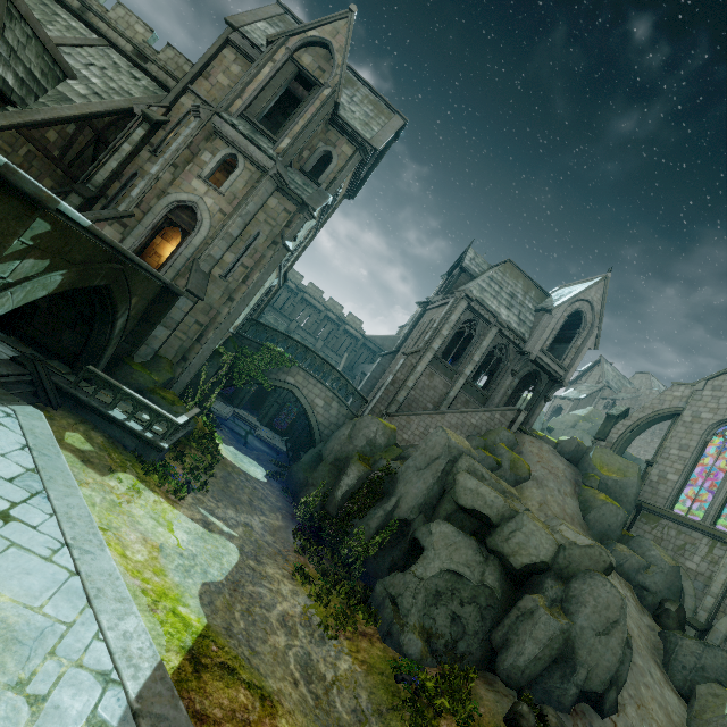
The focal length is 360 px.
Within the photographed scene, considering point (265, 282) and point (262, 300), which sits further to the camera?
point (262, 300)

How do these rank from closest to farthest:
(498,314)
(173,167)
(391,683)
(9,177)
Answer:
(9,177)
(391,683)
(173,167)
(498,314)

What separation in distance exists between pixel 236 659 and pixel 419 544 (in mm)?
8719

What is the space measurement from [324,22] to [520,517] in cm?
2527

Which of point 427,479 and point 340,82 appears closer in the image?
point 427,479

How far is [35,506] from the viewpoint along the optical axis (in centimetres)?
693

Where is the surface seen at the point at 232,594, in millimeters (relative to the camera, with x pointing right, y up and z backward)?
(-3764, -6633, -10430)

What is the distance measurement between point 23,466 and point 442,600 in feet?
44.2

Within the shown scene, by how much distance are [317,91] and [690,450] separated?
101 feet

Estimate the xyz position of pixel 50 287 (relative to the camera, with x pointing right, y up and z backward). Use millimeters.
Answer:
(-7486, 1807, -8695)

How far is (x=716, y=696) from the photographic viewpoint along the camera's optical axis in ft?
42.7

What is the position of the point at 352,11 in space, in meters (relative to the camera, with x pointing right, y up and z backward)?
(-0.56, 18.18, -18.80)

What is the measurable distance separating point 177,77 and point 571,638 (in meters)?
31.7

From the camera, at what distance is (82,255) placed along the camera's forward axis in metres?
9.17

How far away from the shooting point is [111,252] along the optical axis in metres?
10.1

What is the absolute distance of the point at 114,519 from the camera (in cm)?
973

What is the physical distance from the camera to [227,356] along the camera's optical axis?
63.2 ft

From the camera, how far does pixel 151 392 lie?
51.0 ft

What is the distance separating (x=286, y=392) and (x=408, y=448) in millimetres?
20719

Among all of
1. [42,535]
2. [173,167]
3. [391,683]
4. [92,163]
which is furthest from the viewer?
[92,163]

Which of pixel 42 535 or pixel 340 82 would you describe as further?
pixel 340 82

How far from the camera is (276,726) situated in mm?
7078

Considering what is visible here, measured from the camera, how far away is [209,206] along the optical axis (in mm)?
17609
